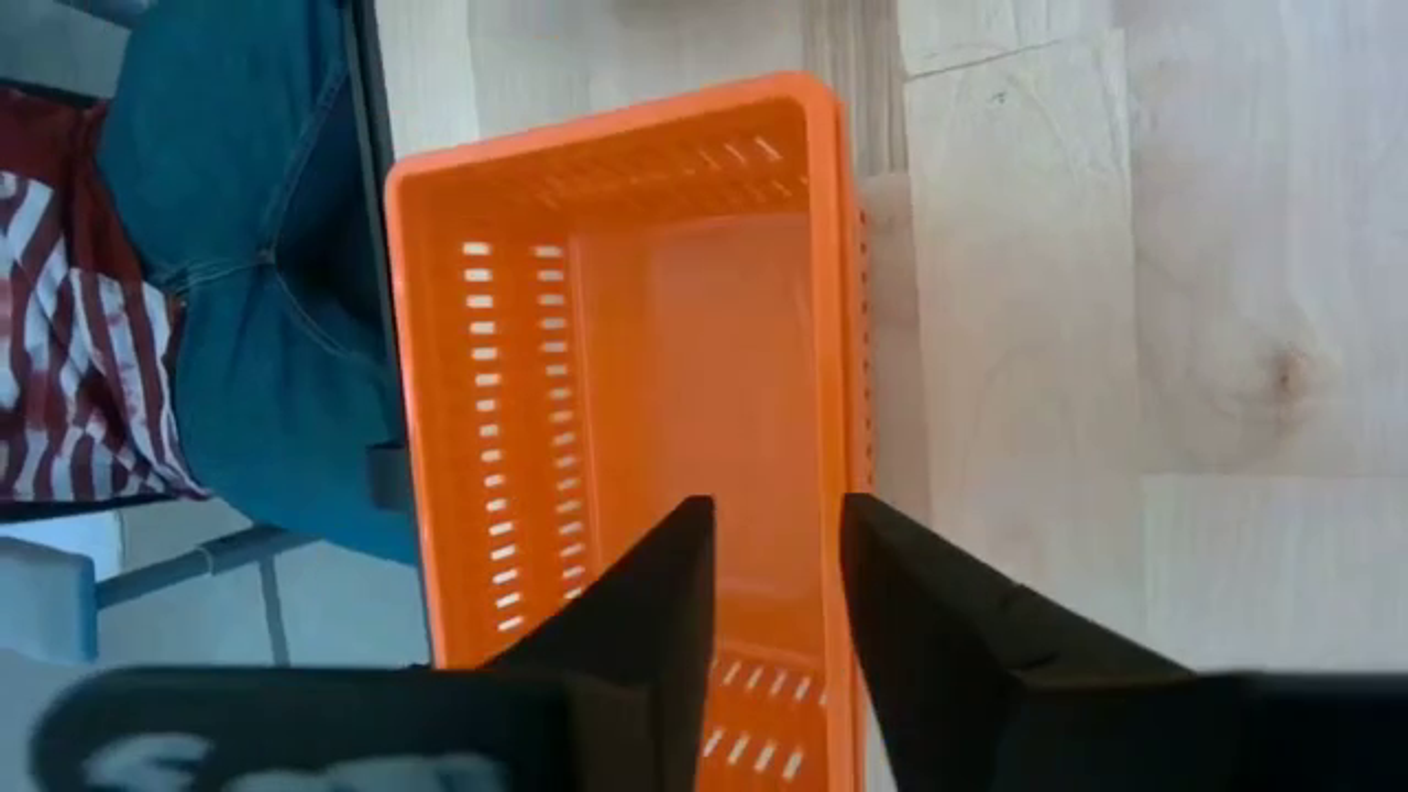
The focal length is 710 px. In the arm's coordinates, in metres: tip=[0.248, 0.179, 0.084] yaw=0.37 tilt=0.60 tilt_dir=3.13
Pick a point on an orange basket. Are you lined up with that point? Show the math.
Orange basket: pixel (628, 262)
Spot straight below the gripper: (857, 476)
Error right in the image ≈ -0.088 m
Error up in the image ≈ 0.044 m
Image right, in the arm's axes = (cos(yaw), sin(yaw)) = (cos(0.37), sin(0.37)) = (0.932, 0.362)
Image up, in the arm's axes = (-sin(yaw), cos(yaw)) = (-0.362, 0.932)
Move = error right × image right + error up × image up = -0.088 × (0.932, 0.362) + 0.044 × (-0.362, 0.932) = (-0.098, 0.009) m
Target = tip + move = (0.248, 0.179) + (-0.098, 0.009) = (0.150, 0.188) m
Distance to move = √((-0.098)² + 0.009²) = 0.098 m
Lined up (within 0.02 m)? 0.098 ≥ 0.02, so no
